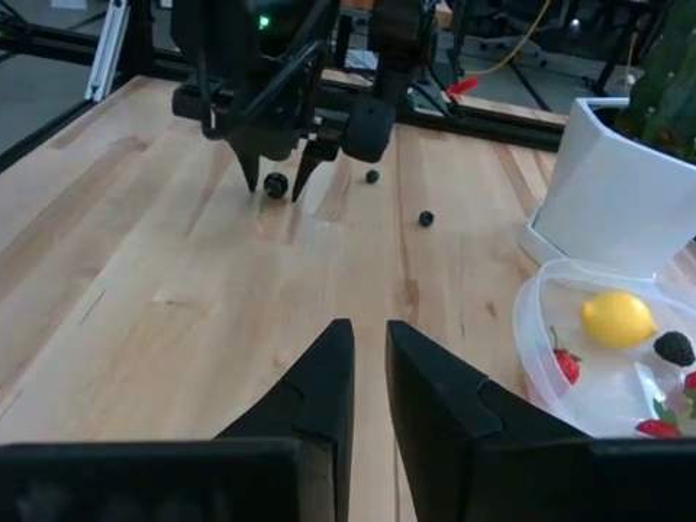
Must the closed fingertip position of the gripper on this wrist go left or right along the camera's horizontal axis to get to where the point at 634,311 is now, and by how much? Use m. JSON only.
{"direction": "right", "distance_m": 0.208}

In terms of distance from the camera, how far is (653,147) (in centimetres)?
38.3

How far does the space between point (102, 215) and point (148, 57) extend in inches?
13.97

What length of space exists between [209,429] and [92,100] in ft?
1.560

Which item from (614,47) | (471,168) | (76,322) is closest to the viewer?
(76,322)

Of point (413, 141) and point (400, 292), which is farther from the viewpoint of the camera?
point (413, 141)

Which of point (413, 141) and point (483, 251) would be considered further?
point (413, 141)

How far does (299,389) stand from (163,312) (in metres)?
0.282

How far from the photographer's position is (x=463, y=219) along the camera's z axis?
49.7 centimetres

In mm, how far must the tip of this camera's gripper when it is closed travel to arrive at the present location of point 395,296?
276

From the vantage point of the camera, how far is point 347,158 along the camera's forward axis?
0.560 meters

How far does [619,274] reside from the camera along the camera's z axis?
42.1 centimetres

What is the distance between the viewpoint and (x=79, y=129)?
50.5 cm

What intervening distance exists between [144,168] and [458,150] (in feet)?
1.285

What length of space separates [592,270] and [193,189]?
1.220ft

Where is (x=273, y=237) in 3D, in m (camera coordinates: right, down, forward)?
(-0.066, -0.021, 0.417)

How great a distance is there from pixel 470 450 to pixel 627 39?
520.0cm

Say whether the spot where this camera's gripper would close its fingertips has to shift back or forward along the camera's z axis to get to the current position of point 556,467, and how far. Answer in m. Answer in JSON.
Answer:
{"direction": "back", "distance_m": 0.065}

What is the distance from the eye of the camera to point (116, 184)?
17.16 inches

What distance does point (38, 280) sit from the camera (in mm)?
327

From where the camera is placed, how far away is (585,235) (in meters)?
0.414

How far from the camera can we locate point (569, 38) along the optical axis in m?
4.399

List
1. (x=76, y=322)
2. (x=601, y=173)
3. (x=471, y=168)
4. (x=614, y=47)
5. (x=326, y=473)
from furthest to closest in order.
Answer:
1. (x=614, y=47)
2. (x=471, y=168)
3. (x=601, y=173)
4. (x=76, y=322)
5. (x=326, y=473)

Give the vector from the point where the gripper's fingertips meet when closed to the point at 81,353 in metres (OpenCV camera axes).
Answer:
(-0.172, 0.039, 0.179)

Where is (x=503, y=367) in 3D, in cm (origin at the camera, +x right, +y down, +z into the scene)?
(11.2, 7.6, 34.4)

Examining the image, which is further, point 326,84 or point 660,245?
point 326,84

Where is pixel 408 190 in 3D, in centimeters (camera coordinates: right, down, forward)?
(6.5, -7.7, 52.4)
